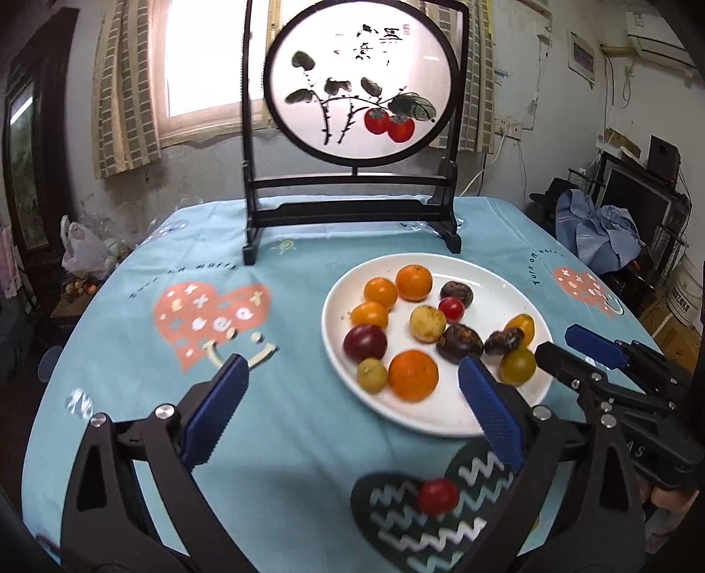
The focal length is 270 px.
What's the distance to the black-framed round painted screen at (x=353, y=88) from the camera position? 33.5 centimeters.
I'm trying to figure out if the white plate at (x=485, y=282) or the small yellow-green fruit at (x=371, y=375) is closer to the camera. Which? The small yellow-green fruit.
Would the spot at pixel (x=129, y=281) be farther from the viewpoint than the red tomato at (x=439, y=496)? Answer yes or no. Yes.
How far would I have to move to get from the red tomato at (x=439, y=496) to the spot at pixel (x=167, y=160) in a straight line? 125.5 centimeters.
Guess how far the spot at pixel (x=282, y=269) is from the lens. 36.4 centimeters.
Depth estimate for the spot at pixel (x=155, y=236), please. 43.6 centimeters.
